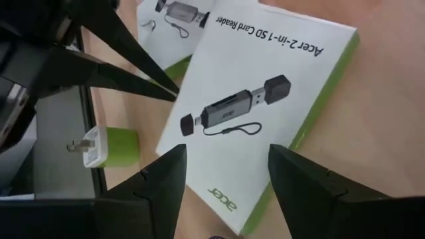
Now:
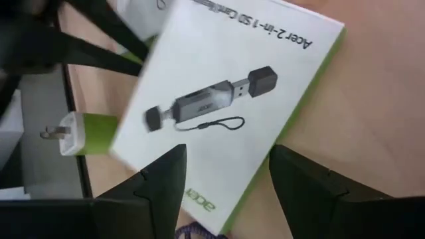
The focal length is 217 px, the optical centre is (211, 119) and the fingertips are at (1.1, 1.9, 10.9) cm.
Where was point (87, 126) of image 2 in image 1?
[110, 140]
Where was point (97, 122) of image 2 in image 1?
[119, 136]
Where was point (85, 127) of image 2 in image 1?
[108, 140]
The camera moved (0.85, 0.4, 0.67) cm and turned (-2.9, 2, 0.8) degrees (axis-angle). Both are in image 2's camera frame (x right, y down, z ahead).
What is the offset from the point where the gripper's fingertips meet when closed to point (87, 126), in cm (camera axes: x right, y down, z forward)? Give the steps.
Match in image 1: (110, 140)
Lens distortion: small
Corrected for the turn = (110, 140) rotated by (2.9, -2, -0.8) degrees = (101, 131)
Shift in x = 101 - 87 = 14 px
Pixels from centre = 101 - 211 = -110 px
Depth = (focal length * move right - pixels from centre * move ahead) / shift = (217 * 0.85 - (-110) * 0.67) / 14 = (184.45 - (-73.7)) / 14 = 258.15 / 14 = 18.4 cm
Right of the camera ~ -10.7 cm
Down from the camera ~ 0.6 cm
Offset = (right, down, depth) - fingertips = (-10.7, 0.6, 18.4) - (1.1, 1.9, 10.9) = (-11.8, -1.3, 7.5) cm
If I closed now, would that point be between the fingertips? no
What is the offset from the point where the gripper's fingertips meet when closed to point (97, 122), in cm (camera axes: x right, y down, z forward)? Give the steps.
Match in image 1: (119, 136)
Lens distortion: small
Corrected for the turn = (119, 136) rotated by (2.9, -2, -0.8) degrees = (110, 127)
Shift in x = 110 - 97 = 13 px
Pixels from centre = 110 - 211 = -101 px
Depth = (focal length * move right - pixels from centre * move ahead) / shift = (217 * 0.85 - (-101) * 0.67) / 13 = (184.45 - (-67.67)) / 13 = 252.12 / 13 = 19.4 cm
Right of the camera = (x - centre x) * depth / focal length = (97 - 211) * 19.4 / 217 = -10.2 cm
Down from the camera = (y - centre y) * depth / focal length = (122 - 119) * 19.4 / 217 = 0.3 cm
Offset = (right, down, depth) - fingertips = (-10.2, 0.3, 19.4) - (1.1, 1.9, 10.9) = (-11.3, -1.6, 8.5) cm
If I closed now, would that point be between the fingertips? no
